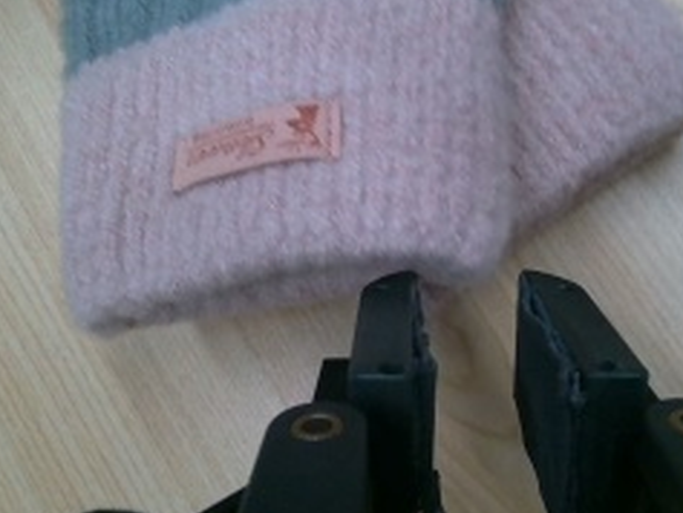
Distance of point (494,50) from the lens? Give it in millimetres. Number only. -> 118
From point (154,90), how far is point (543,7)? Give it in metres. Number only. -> 0.078
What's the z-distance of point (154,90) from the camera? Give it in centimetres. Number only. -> 12.4
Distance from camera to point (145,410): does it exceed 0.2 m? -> no
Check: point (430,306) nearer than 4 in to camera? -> no
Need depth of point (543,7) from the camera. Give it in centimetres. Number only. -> 12.5
